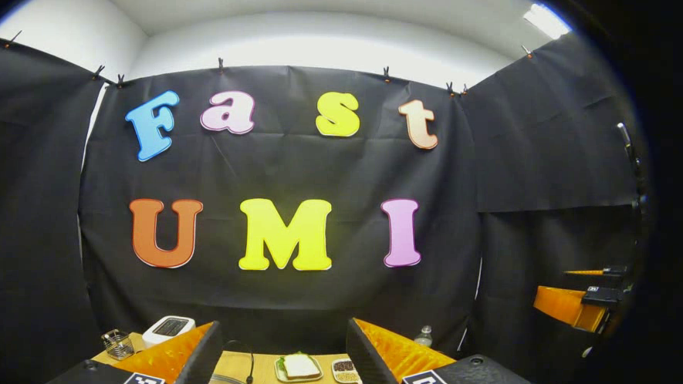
Prompt: Need to know if the white toaster near (168, 328) is further from the camera than the divided dish near (346, 370). (Y/N)
Response: N

Prompt: Which one is more distant from the lens: the sandwich near (300, 367) or the spot at pixel (362, 173)?
Response: the spot at pixel (362, 173)

Prompt: How far is the spot at pixel (454, 261) from where the picture was taken?
Response: approx. 1020 millimetres

Prompt: Measure the straight-line distance from the spot at pixel (224, 141) to the spot at pixel (265, 179).
Response: approx. 250 millimetres

Prompt: From where this photo was taken, how far away is the spot at pixel (184, 213)?
Response: approx. 793 millimetres

Prompt: Estimate the distance that separates the divided dish near (346, 370) and the spot at pixel (184, 213).
Response: approx. 889 millimetres

Prompt: How far off is the spot at pixel (224, 141) from whoever took this picture?
Response: approx. 888 millimetres

